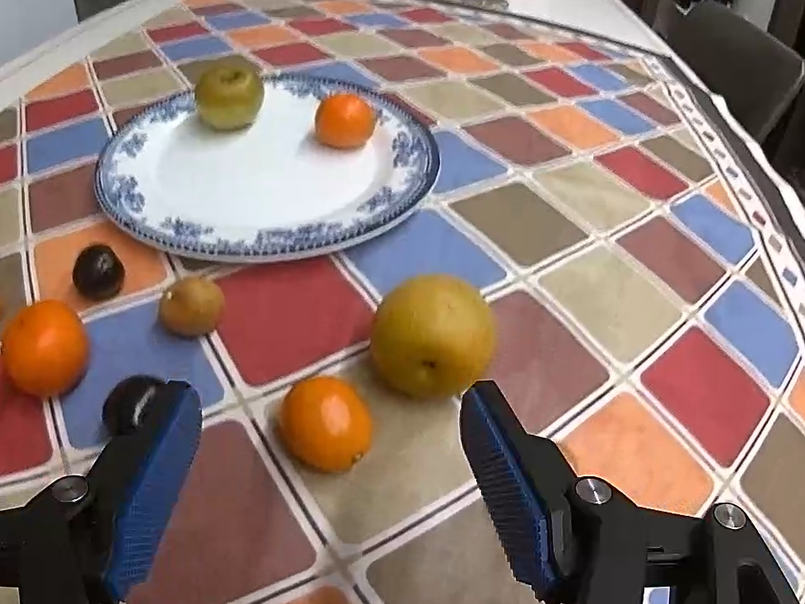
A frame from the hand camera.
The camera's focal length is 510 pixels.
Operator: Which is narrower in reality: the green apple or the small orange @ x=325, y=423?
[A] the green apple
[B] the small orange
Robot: B
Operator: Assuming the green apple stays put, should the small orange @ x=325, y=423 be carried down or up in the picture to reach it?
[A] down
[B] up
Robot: B
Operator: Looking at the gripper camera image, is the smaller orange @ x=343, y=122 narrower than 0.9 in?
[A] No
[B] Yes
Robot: A
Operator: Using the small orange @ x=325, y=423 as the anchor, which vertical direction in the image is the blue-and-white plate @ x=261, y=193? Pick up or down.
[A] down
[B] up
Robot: B
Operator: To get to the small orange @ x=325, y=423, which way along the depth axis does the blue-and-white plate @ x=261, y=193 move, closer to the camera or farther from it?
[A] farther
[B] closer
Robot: B
